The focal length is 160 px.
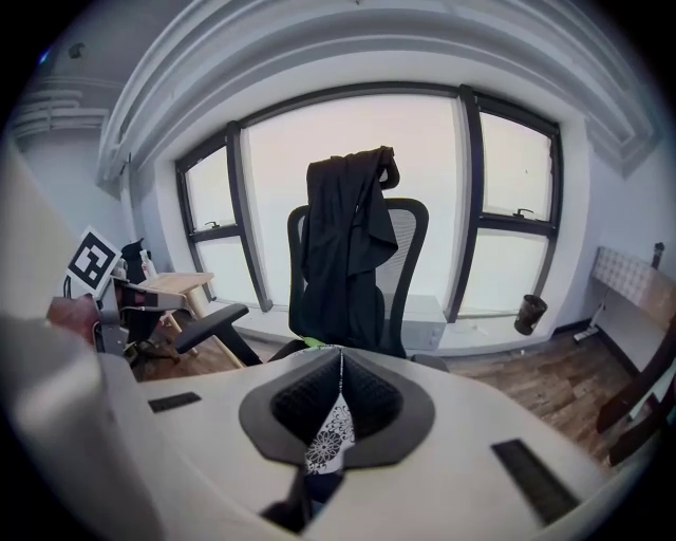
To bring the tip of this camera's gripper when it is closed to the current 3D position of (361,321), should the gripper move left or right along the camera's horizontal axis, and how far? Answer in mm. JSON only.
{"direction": "right", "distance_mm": 76}

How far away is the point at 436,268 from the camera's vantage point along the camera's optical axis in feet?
3.365

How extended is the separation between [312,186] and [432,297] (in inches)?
40.53

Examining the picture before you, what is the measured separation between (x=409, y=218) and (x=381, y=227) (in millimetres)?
94

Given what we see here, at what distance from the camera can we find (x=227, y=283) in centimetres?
153.2

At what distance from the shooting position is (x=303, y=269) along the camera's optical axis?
57.8 centimetres

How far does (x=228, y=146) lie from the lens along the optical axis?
909 mm

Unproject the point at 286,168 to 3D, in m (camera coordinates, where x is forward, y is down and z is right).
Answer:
(0.993, -0.721, -0.379)

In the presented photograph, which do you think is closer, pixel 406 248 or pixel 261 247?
pixel 406 248

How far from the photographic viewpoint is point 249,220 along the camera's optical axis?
46.63 inches

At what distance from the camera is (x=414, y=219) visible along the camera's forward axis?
45.3cm

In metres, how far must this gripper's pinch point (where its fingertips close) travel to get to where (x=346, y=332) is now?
0.461

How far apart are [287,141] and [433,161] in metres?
0.979

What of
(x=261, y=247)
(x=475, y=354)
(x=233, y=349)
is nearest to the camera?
(x=233, y=349)

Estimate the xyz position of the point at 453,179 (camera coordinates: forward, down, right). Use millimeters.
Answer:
(797, -570, 712)

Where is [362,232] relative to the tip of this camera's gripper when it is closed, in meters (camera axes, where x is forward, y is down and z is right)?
(0.382, -0.168, 0.078)

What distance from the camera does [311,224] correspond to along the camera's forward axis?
55.7cm

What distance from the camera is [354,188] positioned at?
503mm

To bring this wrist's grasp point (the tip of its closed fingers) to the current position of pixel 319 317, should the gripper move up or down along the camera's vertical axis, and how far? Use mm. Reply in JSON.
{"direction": "down", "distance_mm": 123}

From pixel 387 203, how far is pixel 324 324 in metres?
0.474

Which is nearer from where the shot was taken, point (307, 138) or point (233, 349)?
point (233, 349)

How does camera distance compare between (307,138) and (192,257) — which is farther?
(192,257)

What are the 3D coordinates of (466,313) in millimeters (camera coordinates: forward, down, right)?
(1089, 357, 1037)

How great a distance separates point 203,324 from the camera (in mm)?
354

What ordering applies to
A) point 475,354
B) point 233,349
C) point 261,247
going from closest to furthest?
point 233,349 < point 475,354 < point 261,247

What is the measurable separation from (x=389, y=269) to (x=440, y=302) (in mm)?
927

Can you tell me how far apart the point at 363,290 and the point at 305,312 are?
0.832 ft
